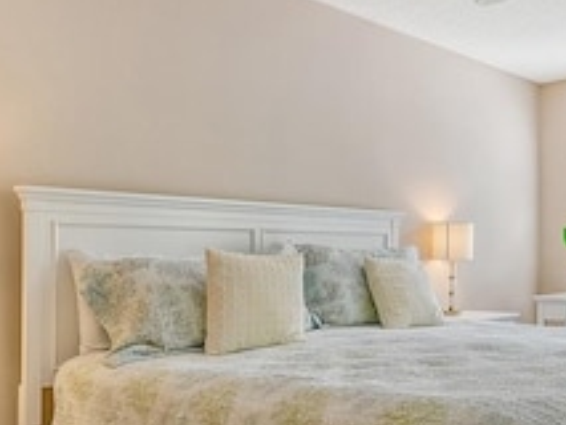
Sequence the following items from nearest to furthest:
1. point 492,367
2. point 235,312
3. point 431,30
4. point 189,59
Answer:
point 492,367
point 235,312
point 189,59
point 431,30

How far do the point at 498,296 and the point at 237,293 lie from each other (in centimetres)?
296

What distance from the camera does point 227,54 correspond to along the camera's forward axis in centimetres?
379

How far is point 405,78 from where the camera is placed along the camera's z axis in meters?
4.64

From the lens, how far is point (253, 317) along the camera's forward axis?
115 inches

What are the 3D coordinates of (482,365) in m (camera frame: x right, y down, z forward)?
(0.68, 0.52, 2.29)

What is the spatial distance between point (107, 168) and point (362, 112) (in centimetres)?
164

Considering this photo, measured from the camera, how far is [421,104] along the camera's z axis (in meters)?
4.73

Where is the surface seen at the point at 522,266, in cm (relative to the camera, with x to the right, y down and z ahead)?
(196, 44, 545)

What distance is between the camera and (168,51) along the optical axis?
3591 mm

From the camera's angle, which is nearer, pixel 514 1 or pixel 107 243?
pixel 107 243

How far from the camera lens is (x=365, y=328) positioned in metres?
3.48

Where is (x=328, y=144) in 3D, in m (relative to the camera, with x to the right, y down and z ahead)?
(0.30, -0.39, 4.21)

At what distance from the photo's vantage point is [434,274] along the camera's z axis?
190 inches

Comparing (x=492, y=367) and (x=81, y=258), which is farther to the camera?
(x=81, y=258)

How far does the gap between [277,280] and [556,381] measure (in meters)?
1.40

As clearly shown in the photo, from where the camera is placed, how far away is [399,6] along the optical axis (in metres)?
4.13

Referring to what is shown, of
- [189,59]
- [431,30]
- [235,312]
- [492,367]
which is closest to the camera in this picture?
[492,367]

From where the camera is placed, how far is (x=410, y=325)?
352cm

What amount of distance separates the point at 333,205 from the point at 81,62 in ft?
4.96

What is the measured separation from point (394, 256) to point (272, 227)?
72cm

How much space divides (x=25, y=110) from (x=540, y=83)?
13.3 ft
